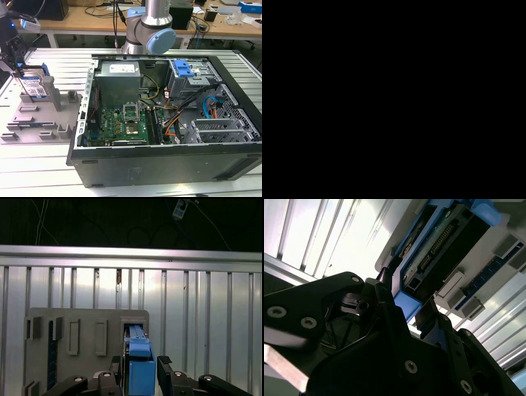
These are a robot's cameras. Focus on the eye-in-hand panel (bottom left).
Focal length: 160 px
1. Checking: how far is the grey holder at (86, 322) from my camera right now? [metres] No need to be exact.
0.28 metres
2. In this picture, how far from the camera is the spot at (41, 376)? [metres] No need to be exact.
0.27 metres
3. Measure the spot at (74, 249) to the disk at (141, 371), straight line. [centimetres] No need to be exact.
24 centimetres
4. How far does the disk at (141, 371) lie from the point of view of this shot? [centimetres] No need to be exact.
13 centimetres
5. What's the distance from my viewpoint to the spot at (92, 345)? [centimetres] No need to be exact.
27 centimetres
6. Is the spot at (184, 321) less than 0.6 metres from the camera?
yes
